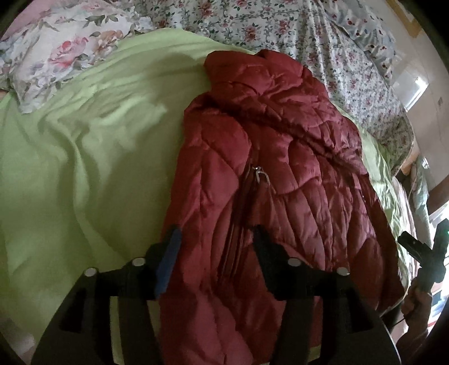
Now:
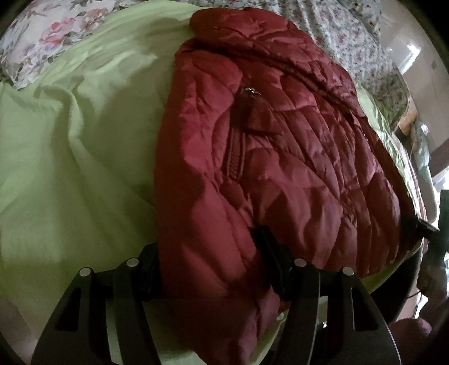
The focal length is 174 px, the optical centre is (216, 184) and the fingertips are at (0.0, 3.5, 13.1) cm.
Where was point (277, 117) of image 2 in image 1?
[278, 204]
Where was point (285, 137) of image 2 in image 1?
[281, 228]
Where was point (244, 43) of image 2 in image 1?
[257, 107]
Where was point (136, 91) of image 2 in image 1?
[141, 158]
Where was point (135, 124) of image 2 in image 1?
[140, 203]
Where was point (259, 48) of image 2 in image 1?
[272, 113]
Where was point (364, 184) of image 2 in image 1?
[352, 255]
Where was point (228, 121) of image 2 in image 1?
[229, 216]
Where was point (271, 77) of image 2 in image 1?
[280, 149]
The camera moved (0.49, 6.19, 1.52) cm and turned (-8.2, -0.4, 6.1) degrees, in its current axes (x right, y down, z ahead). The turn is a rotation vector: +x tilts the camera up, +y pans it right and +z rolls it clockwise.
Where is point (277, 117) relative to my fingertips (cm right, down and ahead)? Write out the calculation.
Match in image 1: (278, 204)
Lens distortion: too large to triangulate
Estimated depth: about 17.3 cm
Right of the camera: about 6.8 cm
Down from the camera: about -7.3 cm
From the fingertips = (right, down, depth) - fingertips = (6.8, -7.3, 17.3) - (0.0, 3.5, 13.1) = (6.8, -10.8, 4.2) cm
Between the fingers? no
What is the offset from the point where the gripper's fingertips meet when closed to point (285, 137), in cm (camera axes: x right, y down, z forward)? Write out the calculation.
Match in image 1: (281, 228)
Lens distortion: too large to triangulate
Estimated depth: about 16.5 cm
Right of the camera: about 7.1 cm
Down from the camera: about -4.8 cm
From the fingertips = (right, down, depth) - fingertips = (7.1, -4.8, 16.5) - (0.0, 3.5, 13.1) = (7.1, -8.3, 3.4) cm
Between the fingers? no
